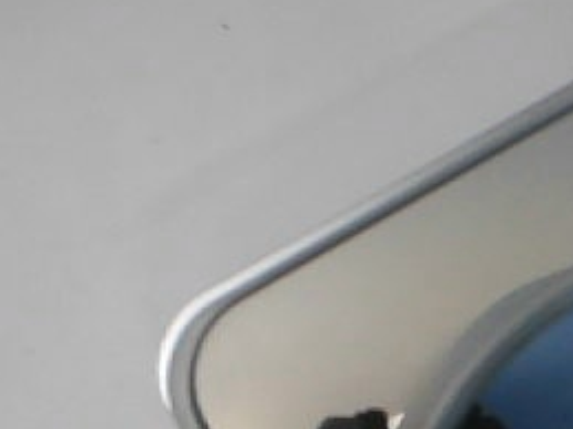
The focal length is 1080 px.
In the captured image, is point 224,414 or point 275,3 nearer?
point 224,414

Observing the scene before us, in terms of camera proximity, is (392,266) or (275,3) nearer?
(392,266)

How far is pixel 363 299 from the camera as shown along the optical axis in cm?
23.7

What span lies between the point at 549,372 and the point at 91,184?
0.499 feet

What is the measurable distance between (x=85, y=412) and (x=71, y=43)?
9.8 cm

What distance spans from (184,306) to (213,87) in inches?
2.33

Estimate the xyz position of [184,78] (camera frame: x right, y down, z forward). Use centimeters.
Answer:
(-2.7, -3.6, 29.4)

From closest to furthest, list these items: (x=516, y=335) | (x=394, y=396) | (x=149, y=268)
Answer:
(x=516, y=335) → (x=394, y=396) → (x=149, y=268)

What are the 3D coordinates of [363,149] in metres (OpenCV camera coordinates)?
(0.020, -0.017, 0.285)

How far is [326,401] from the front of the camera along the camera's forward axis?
23.3cm

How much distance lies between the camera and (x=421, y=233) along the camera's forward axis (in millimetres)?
239

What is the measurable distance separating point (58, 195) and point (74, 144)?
0.046 ft

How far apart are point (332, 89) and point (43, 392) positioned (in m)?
0.106

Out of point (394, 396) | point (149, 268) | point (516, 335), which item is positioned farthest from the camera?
point (149, 268)

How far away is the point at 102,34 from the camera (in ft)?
0.981

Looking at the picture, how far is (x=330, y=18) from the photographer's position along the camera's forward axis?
0.969 feet

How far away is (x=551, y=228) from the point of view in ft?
0.781

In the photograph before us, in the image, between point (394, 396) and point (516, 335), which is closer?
point (516, 335)

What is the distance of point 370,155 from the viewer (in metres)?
0.284

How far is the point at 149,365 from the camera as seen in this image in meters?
0.275

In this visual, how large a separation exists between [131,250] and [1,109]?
0.171ft

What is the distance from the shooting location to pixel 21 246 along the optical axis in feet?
0.937

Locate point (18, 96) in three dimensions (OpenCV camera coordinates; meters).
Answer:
(-0.069, -0.031, 0.296)
